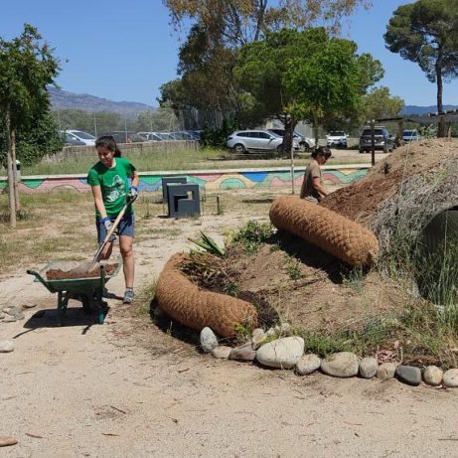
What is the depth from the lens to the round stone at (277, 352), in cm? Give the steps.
Opposite edges: (255, 352), (304, 352)
Real span parallel to the image plane ≈ 34.3 cm
Span in pixels = 304 - 255 = 49 px
Focal length ≈ 720 px
Distance from the camera = focal length × real span / span in pixels = 720 × 34.3 / 49 = 504.0 cm
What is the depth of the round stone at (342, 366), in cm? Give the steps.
Opposite edges: (320, 364), (359, 364)
Real span parallel to the image plane ≈ 26.3 cm
Span in pixels = 359 - 320 = 39 px
Distance from the camera = focal length × real span / span in pixels = 720 × 26.3 / 39 = 485.5 cm
